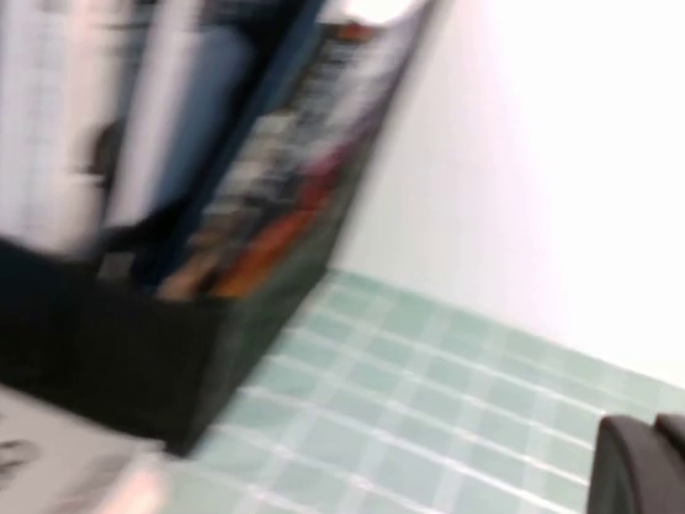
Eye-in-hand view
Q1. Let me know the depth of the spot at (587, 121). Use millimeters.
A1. About 511 millimeters

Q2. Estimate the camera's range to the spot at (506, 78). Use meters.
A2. About 0.514 meters

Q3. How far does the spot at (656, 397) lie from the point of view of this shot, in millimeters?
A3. About 550 millimeters

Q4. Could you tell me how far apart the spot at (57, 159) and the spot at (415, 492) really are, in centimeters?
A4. About 25.7 centimeters

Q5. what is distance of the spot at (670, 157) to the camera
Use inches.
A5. About 19.9 inches

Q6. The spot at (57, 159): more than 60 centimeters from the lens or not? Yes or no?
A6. No

